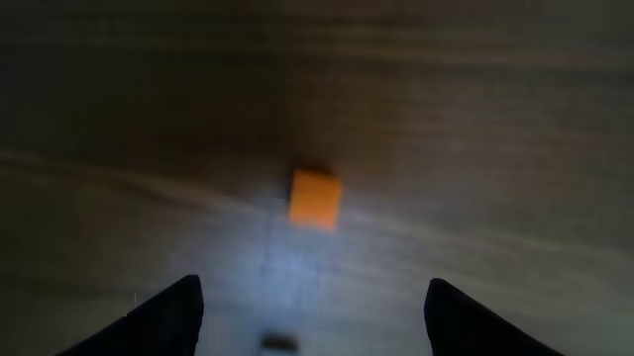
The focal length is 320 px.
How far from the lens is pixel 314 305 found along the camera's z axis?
0.207 metres

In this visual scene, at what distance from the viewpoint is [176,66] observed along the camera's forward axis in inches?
7.26

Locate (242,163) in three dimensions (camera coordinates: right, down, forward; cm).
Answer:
(-4.1, -0.9, 19.4)

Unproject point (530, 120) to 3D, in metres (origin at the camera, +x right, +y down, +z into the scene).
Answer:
(0.141, -0.038, 0.203)

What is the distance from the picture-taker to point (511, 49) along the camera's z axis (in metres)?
0.197

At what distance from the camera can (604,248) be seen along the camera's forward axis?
0.707 feet

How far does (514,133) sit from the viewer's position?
20.4cm

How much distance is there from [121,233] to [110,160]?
0.148ft

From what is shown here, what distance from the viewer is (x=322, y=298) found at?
8.13 inches

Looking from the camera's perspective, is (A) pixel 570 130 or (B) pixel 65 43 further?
(A) pixel 570 130

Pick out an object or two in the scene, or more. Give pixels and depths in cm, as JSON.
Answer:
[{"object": "orange cube", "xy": [316, 199], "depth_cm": 17.4}]

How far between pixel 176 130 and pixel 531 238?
0.777ft

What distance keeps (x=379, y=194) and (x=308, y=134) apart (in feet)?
0.191

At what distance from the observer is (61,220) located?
0.630 ft

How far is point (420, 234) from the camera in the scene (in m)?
0.206

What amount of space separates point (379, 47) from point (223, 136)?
0.107 m
